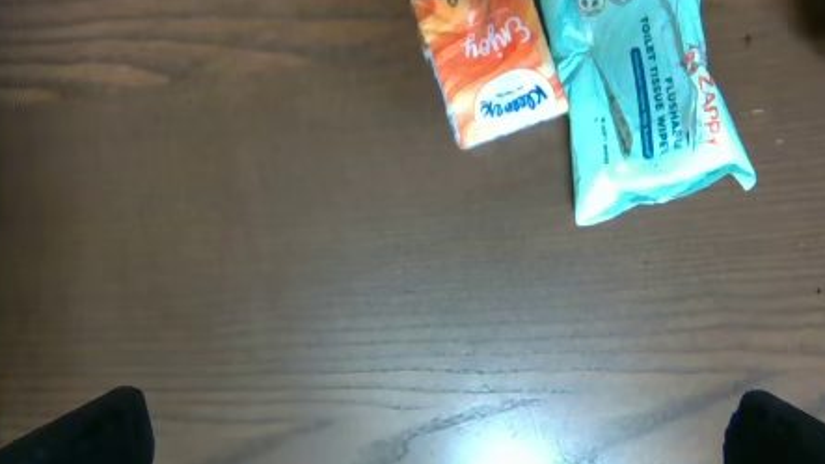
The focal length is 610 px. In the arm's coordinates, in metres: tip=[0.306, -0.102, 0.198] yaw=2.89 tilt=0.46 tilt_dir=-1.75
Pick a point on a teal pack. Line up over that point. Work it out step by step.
Teal pack: at (656, 140)
Going straight down, the gripper lands at: (448, 279)
Gap right in the image ≈ 0.089 m
Gap up in the image ≈ 0.064 m
Image right, in the arm's axes = (cos(yaw), sin(yaw)) = (cos(2.89), sin(2.89)) = (-0.969, 0.249)
Image up, in the arm's axes = (-sin(yaw), cos(yaw)) = (-0.249, -0.969)
Move = gap right * image right + gap up * image up = 0.089 * (-0.969, 0.249) + 0.064 * (-0.249, -0.969) = (-0.102, -0.040) m
New position = tip + move = (0.306, -0.102) + (-0.102, -0.040) = (0.204, -0.142) m
Length of the move = sqrt((-0.102)^2 + (-0.040)^2) = 0.110 m
Already lined up (within 0.02 m)? 0.110 >= 0.02, so no
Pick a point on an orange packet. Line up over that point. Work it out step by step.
Orange packet: at (486, 47)
Going straight down, the gripper lands at: (448, 279)
Gap right in the image ≈ 0.017 m
Gap up in the image ≈ 0.107 m
Image right, in the arm's axes = (cos(yaw), sin(yaw)) = (cos(2.89), sin(2.89)) = (-0.969, 0.249)
Image up, in the arm's axes = (-sin(yaw), cos(yaw)) = (-0.249, -0.969)
Move = gap right * image right + gap up * image up = 0.017 * (-0.969, 0.249) + 0.107 * (-0.249, -0.969) = (-0.043, -0.099) m
New position = tip + move = (0.306, -0.102) + (-0.043, -0.099) = (0.263, -0.201) m
Length of the move = sqrt((-0.043)^2 + (-0.099)^2) = 0.108 m
Already lined up (within 0.02 m)? 0.108 >= 0.02, so no
